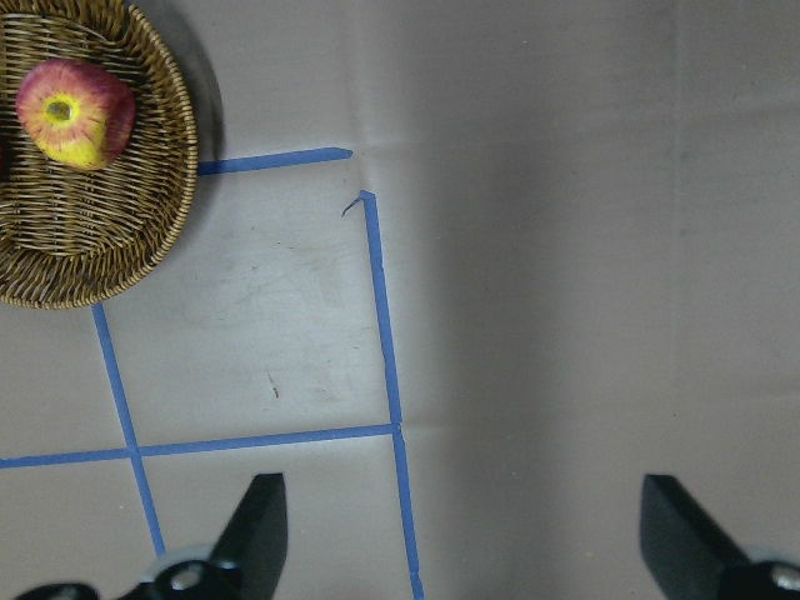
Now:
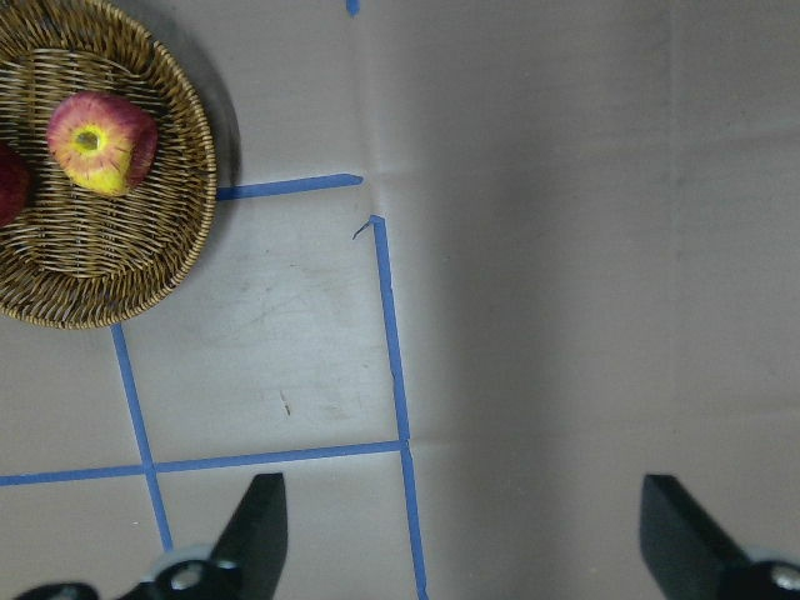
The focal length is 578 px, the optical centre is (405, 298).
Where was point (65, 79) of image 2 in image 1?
[37, 46]
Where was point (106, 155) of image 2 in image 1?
[79, 126]
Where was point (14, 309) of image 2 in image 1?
out of view
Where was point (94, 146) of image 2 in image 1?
[66, 117]
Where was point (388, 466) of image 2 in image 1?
[379, 450]
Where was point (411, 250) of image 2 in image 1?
[403, 227]
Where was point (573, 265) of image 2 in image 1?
[571, 243]
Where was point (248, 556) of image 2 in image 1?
on the gripper
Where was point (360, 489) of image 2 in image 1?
[351, 473]
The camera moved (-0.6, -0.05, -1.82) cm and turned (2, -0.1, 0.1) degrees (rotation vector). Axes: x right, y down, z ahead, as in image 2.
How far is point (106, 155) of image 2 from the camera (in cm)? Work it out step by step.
Same point in image 1: (79, 126)
Lens distortion: small
With the camera's turn undone = (79, 126) rotated by (-2, 0.1, -0.1) degrees = (83, 148)
Shift in x = 83 - 106 = -23 px
Pixels from centre = 83 - 405 = -322 px
Depth = (focal length * move right - pixels from centre * move ahead) / shift = (578 * (-0.6) - (-322) * (-1.82)) / (-23) = (-346.8 - 586.04) / (-23) = -932.84 / (-23) = 40.6 cm
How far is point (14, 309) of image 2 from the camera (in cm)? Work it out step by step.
Same point in image 1: out of view, so can't triangulate
Depth by eye ≈ 47.2 cm
